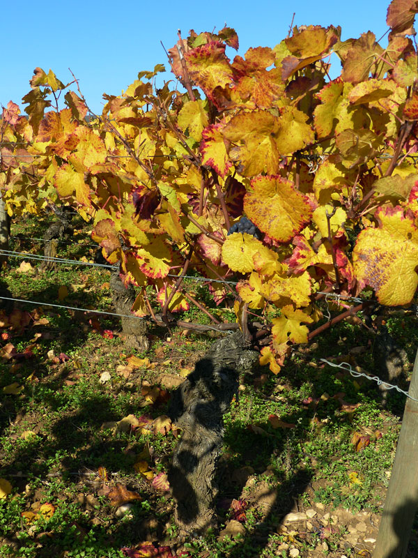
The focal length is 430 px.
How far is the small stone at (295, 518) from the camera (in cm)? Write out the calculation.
Edges: (283, 519), (306, 516)
Actual size ~ 16.5 cm
Apparent size = sqrt((306 - 283)**2 + (519 - 516)**2) = 23 px
Distance from the camera = focal length * actual size / apparent size = 430 * 16.5 / 23 = 308.5 cm
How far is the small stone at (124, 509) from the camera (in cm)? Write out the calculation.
Edges: (115, 514), (132, 506)
Actual size ~ 13.1 cm
Apparent size = sqrt((132 - 115)**2 + (514 - 506)**2) = 19 px
Distance from the camera = focal length * actual size / apparent size = 430 * 13.1 / 19 = 296.5 cm
